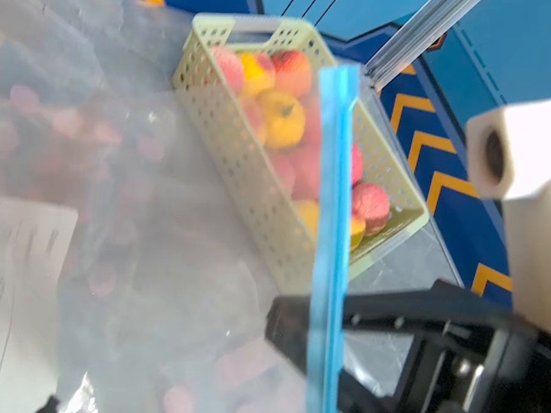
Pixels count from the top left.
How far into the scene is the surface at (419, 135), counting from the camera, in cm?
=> The depth is 79.6 cm.
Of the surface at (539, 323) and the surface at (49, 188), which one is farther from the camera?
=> Probably the surface at (49, 188).
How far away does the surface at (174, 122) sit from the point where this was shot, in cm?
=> It's 45.7 cm away.
